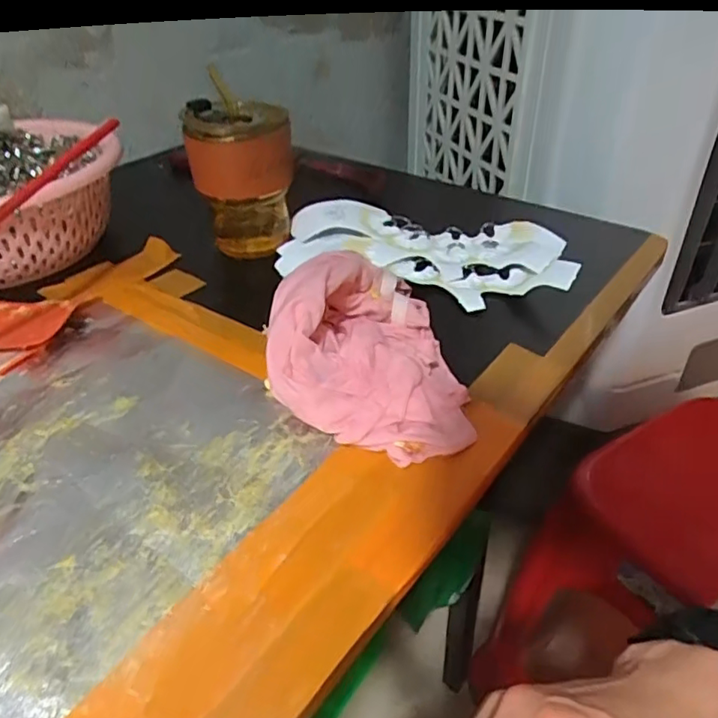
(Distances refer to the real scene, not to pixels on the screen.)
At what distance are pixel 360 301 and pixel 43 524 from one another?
0.224 m

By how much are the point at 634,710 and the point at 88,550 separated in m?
0.243

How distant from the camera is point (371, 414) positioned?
0.332 m

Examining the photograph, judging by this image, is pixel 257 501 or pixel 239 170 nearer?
pixel 257 501

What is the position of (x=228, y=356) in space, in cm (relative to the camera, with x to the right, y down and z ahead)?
(-8.8, -0.2, 40.1)

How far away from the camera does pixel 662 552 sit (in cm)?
57.2

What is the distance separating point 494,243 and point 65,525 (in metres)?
0.361

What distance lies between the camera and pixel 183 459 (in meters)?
0.327

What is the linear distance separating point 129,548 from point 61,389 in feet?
0.445

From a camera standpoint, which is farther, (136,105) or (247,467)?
(136,105)

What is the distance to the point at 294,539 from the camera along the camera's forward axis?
0.931ft

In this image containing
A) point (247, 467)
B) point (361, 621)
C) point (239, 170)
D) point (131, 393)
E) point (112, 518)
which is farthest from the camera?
point (239, 170)

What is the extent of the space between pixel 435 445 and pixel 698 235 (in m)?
0.577

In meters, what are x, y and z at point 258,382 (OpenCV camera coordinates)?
(-0.064, 0.015, 0.377)

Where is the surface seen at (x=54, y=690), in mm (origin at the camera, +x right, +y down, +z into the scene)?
(-119, 129, 231)

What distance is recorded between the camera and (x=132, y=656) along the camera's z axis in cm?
24.1

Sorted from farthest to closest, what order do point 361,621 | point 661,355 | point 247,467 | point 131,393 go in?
point 661,355 → point 131,393 → point 247,467 → point 361,621

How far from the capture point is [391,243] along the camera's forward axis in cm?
49.9

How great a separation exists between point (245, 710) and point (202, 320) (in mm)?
274

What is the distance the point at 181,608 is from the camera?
10.11 inches

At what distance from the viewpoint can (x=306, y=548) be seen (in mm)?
281

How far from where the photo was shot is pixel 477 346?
0.443 metres

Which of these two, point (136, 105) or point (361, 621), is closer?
point (361, 621)
